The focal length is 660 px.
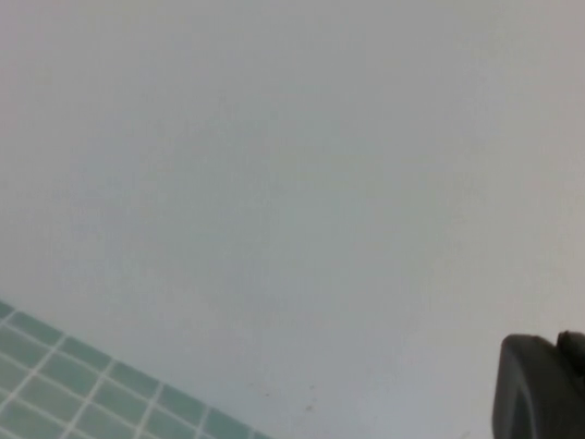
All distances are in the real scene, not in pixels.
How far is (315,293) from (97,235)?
0.209 metres

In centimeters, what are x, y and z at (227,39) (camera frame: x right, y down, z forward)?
(-5.5, -15.1, 55.6)

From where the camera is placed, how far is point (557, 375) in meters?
0.095

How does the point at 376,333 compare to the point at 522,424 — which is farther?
the point at 376,333

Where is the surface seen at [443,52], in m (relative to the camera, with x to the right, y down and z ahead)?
(0.122, -0.135, 0.536)

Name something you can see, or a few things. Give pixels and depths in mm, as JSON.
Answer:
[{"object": "green checked tablecloth", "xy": [13, 392], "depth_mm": 520}, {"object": "white wall", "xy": [296, 163], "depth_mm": 589}]

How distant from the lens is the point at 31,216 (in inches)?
23.94

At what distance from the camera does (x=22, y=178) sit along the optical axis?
598 millimetres

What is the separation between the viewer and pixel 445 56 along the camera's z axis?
1.763 feet

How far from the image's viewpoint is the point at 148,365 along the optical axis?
0.649 m

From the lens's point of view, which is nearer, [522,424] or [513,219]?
[522,424]

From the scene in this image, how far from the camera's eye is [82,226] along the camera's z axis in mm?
611

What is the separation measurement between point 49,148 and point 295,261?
0.795 ft

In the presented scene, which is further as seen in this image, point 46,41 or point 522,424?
point 46,41

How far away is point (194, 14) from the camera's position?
1.812 ft

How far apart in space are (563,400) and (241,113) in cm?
50.7

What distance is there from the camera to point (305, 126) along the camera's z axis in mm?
576
